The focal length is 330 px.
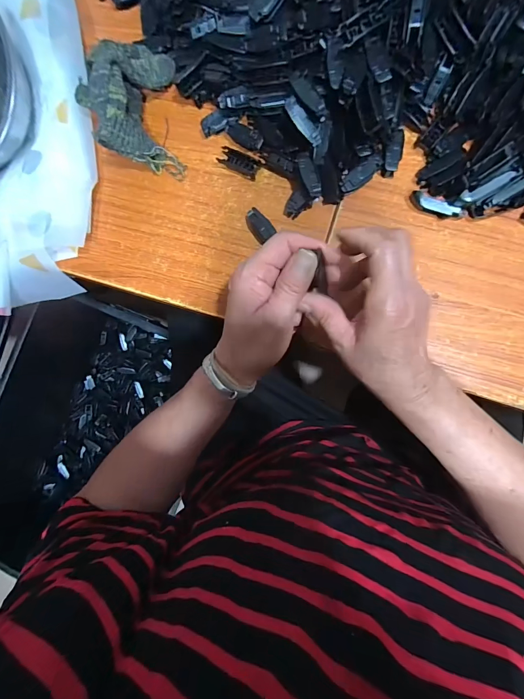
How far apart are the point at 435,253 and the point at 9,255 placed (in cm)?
48.9

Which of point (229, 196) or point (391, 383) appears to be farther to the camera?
point (229, 196)

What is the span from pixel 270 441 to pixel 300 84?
392 mm

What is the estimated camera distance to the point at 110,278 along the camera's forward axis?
0.393 metres

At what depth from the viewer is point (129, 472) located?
307 mm

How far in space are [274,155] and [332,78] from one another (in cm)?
8.3

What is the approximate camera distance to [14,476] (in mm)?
822

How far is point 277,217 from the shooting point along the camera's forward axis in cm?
37.0

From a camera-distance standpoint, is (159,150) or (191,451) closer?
(191,451)

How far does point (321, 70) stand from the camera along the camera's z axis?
32.7 cm

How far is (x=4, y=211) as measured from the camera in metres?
0.387

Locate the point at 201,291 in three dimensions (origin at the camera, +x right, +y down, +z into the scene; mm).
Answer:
(-69, -66, 377)

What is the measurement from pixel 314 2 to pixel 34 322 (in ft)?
2.437

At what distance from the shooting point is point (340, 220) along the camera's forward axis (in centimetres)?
35.8

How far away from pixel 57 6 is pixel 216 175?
241 millimetres

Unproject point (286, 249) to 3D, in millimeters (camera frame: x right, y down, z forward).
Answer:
(18, -76, 254)

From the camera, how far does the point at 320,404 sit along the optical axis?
0.494m

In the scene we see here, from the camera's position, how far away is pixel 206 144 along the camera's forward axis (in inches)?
15.24

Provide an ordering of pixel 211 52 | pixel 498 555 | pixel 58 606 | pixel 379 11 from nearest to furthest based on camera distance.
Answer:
1. pixel 58 606
2. pixel 498 555
3. pixel 379 11
4. pixel 211 52

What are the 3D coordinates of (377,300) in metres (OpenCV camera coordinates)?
(0.082, -0.035, 0.238)

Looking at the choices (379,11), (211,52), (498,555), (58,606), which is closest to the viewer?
(58,606)

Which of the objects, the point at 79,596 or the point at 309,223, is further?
the point at 309,223

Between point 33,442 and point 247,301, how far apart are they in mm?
872
